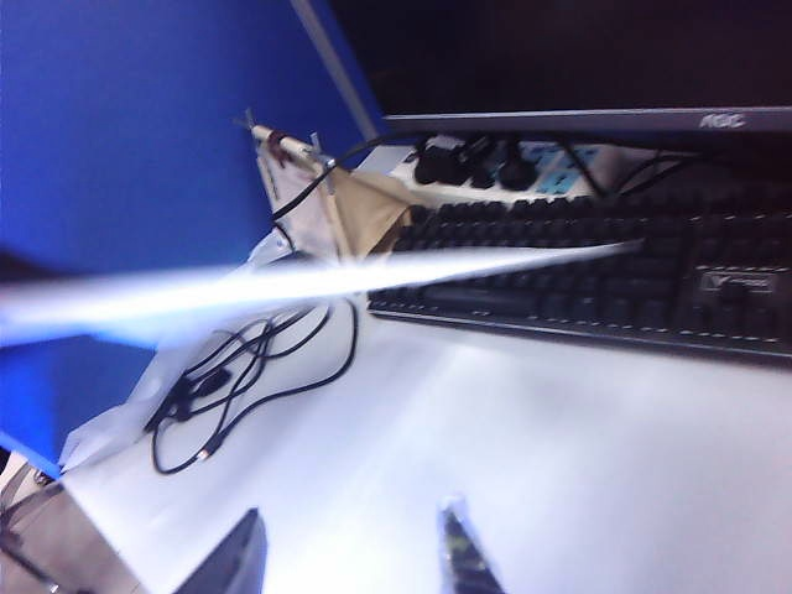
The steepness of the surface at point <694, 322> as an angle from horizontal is 14°.
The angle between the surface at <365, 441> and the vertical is 90°.
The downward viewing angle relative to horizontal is 38°.
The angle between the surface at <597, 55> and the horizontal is 87°.
